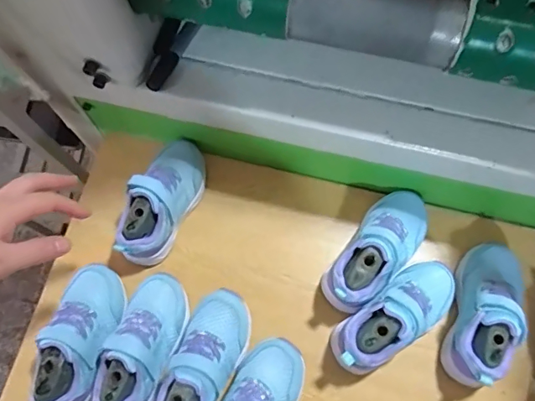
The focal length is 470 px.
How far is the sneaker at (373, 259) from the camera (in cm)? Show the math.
Opposite edges: (417, 194), (337, 309)
Actual span across the line of sight ≈ 15.6 cm
Apparent span = √((417 - 337)² + (309 - 194)²) = 140 px
Distance from the camera = focal length · actual span / apparent span = 470 · 15.6 / 140 = 52.4 cm
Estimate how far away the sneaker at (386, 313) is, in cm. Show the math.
Opposite edges: (338, 364), (449, 270)
Actual span across the line of sight ≈ 15.3 cm
Apparent span = √((449 - 338)² + (364 - 270)²) = 145 px
Distance from the camera = focal length · actual span / apparent span = 470 · 15.3 / 145 = 49.6 cm
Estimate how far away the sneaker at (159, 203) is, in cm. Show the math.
Opposite edges: (193, 143), (125, 257)
Actual span across the line of sight ≈ 15.4 cm
Apparent span = √((193 - 125)² + (257 - 143)²) = 133 px
Distance from the camera = focal length · actual span / apparent span = 470 · 15.4 / 133 = 54.4 cm
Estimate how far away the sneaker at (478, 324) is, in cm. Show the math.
Opposite edges: (500, 244), (473, 388)
Actual span across the line of sight ≈ 15.4 cm
Apparent span = √((500 - 473)² + (388 - 244)²) = 147 px
Distance from the camera = focal length · actual span / apparent span = 470 · 15.4 / 147 = 49.2 cm
